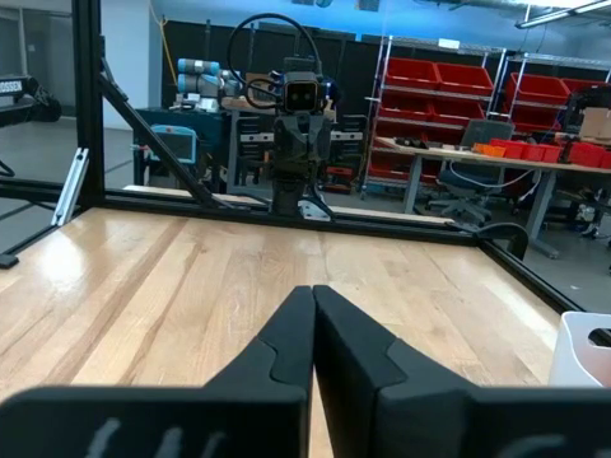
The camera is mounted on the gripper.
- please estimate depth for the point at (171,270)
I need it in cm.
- 52.2 cm.
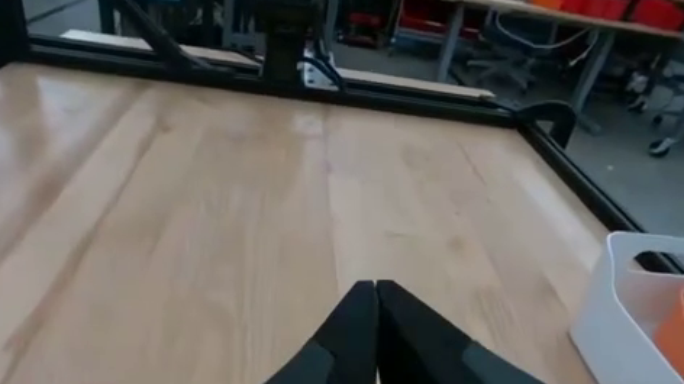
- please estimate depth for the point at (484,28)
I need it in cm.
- 343.2 cm.
